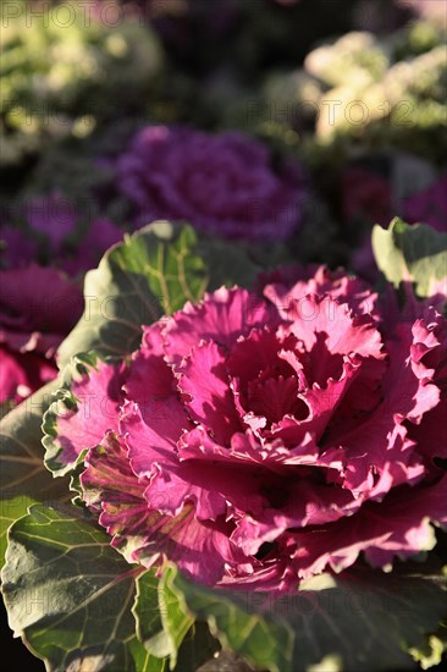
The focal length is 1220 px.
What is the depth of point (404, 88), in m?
1.013
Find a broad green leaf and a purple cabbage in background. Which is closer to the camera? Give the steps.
Broad green leaf: pixel (152, 285), depth ≈ 69.3 cm
Purple cabbage in background: pixel (211, 182), depth ≈ 100.9 cm
Compare the depths: 69.3 < 100.9
Closer to the camera: broad green leaf
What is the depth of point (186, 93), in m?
1.230
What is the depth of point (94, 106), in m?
1.133
